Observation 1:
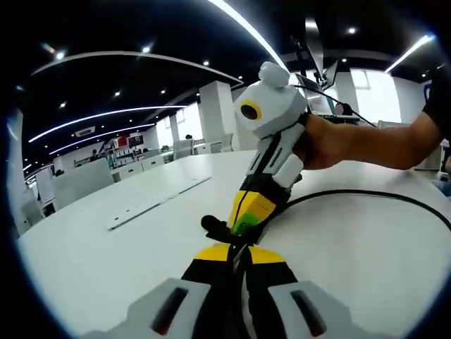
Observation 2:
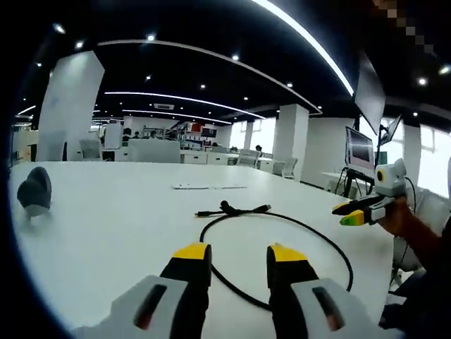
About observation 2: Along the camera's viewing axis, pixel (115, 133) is 5 feet out.
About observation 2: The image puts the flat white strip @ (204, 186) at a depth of 2 feet.
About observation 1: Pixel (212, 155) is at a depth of 3 feet.
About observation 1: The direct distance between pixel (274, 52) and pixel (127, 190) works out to 11 feet.
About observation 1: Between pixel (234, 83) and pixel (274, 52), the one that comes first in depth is pixel (274, 52).
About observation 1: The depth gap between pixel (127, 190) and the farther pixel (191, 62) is 7 feet.
